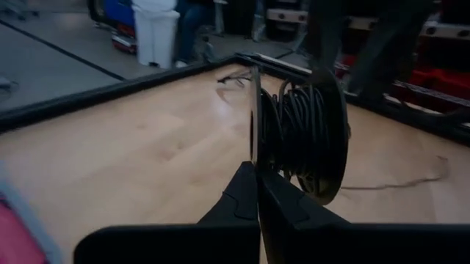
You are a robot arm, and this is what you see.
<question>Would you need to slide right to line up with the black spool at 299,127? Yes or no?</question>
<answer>yes</answer>
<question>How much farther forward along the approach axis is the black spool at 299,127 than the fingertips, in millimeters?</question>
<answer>15</answer>
